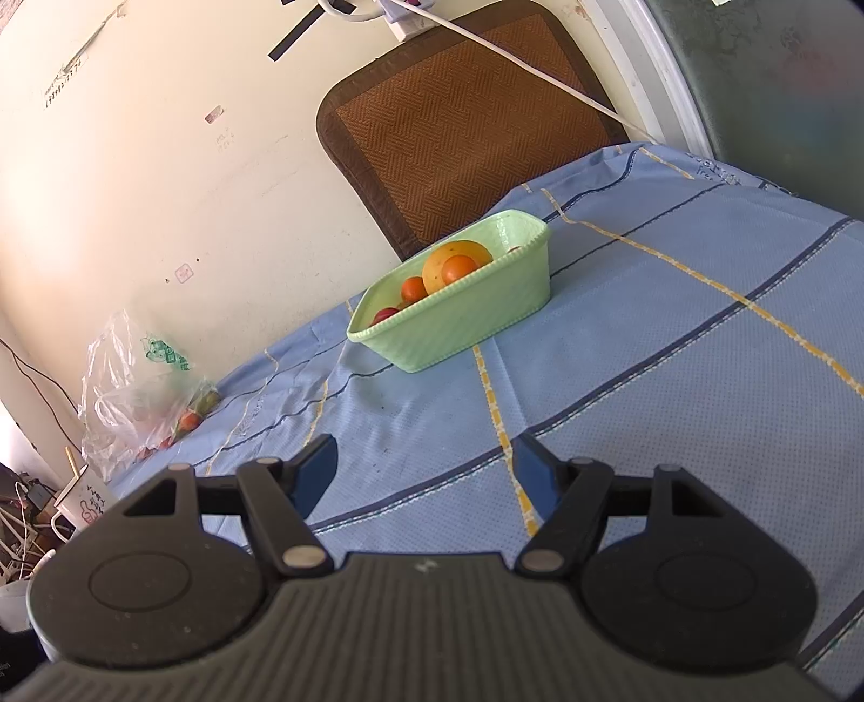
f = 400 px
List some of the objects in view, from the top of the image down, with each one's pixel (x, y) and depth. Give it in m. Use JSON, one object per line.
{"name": "white power plug", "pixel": [405, 24], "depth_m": 0.393}
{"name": "red tomato", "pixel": [456, 267], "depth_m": 0.288}
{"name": "orange fruit", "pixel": [433, 282], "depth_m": 0.328}
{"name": "red tomato", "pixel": [413, 290], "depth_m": 0.394}
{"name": "light green plastic basket", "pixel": [473, 308], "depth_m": 0.278}
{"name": "clear plastic bag", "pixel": [140, 396], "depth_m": 0.541}
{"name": "red tomato", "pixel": [190, 419], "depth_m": 0.578}

